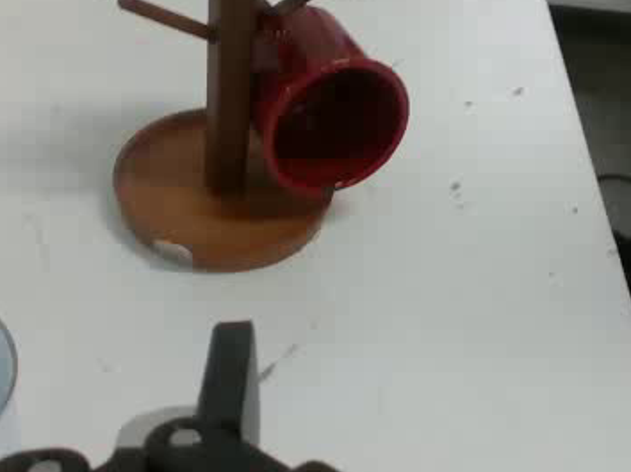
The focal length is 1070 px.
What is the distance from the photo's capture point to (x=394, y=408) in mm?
625

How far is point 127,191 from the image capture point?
2.304 ft

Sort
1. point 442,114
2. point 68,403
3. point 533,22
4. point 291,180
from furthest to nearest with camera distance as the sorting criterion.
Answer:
point 533,22 → point 442,114 → point 291,180 → point 68,403

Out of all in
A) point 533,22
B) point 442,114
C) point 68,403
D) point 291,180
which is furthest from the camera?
point 533,22

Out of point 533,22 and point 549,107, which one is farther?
point 533,22

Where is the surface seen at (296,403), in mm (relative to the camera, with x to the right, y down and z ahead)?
(-11, 96, 619)

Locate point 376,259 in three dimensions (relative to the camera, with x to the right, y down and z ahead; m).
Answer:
(0.040, 0.015, 0.708)

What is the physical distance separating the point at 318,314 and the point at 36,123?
260 millimetres

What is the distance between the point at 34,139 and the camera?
0.759 metres

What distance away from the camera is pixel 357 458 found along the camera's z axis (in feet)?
1.960

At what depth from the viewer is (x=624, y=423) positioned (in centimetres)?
63.4

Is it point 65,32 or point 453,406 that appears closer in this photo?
point 453,406

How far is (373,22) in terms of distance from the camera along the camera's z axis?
2.980 ft

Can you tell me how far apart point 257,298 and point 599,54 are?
1301mm

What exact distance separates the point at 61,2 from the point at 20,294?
32.0 cm

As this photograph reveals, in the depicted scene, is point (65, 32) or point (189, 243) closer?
point (189, 243)

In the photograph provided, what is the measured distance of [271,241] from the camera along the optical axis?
27.17 inches

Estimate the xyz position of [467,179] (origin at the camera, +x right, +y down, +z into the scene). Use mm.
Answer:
(110, -41, 775)

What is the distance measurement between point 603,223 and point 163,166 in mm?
307

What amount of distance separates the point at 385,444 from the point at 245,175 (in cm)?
20.9

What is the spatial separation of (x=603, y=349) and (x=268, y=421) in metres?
0.217

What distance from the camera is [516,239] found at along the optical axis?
735 mm

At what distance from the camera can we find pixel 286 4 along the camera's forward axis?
0.645 metres
